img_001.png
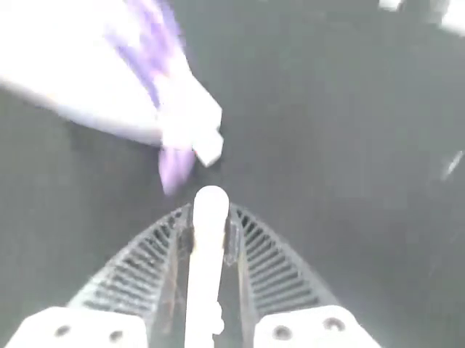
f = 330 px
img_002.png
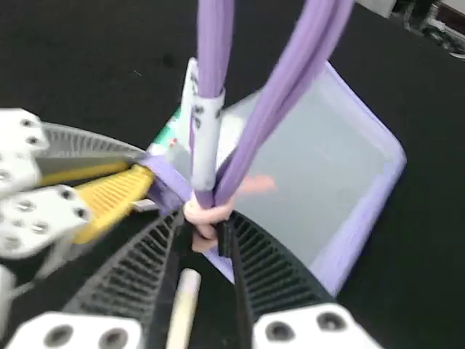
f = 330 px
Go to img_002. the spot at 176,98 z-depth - 29 centimetres
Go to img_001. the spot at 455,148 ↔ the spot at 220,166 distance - 23 centimetres
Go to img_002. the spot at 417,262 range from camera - 27 centimetres
